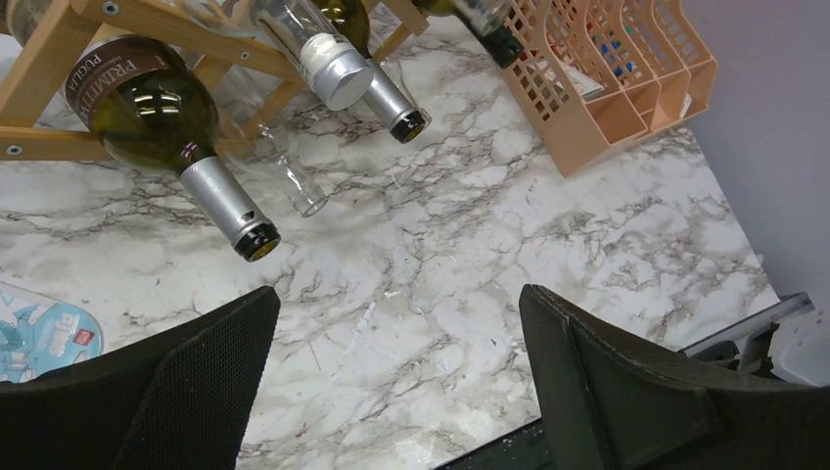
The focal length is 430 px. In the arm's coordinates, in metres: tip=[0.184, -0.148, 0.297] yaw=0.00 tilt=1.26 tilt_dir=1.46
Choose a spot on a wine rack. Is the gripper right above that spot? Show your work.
Wine rack: at (24, 95)
Going straight down, the gripper lands at: (311, 364)
Gap right in the image ≈ -0.182 m
Gap up in the image ≈ 0.121 m
Image right, in the arm's axes = (cos(yaw), sin(yaw)) = (cos(0.00), sin(0.00)) = (1.000, 0.000)
Image up, in the arm's axes = (-sin(yaw), cos(yaw)) = (0.000, 1.000)
Move = gap right × image right + gap up × image up = -0.182 × (1.000, 0.000) + 0.121 × (0.000, 1.000) = (-0.182, 0.121) m
Goal = tip + move = (0.184, -0.148) + (-0.182, 0.121) = (0.002, -0.027) m
Length of the move = √((-0.182)² + 0.121²) = 0.219 m
Lined up (within 0.02 m)? 0.219 ≥ 0.02, so no
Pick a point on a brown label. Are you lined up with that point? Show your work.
Brown label: at (122, 59)
Going straight down, the gripper lands at: (311, 364)
Gap right in the image ≈ -0.141 m
Gap up in the image ≈ 0.151 m
Image right, in the arm's axes = (cos(yaw), sin(yaw)) = (cos(0.00), sin(0.00)) = (1.000, 0.000)
Image up, in the arm's axes = (-sin(yaw), cos(yaw)) = (0.000, 1.000)
Move = gap right × image right + gap up × image up = -0.141 × (1.000, 0.000) + 0.151 × (0.000, 1.000) = (-0.141, 0.151) m
Goal = tip + move = (0.184, -0.148) + (-0.141, 0.151) = (0.043, 0.003) m
Length of the move = √((-0.141)² + 0.151²) = 0.207 m
Lined up (within 0.02 m)? 0.207 ≥ 0.02, so no
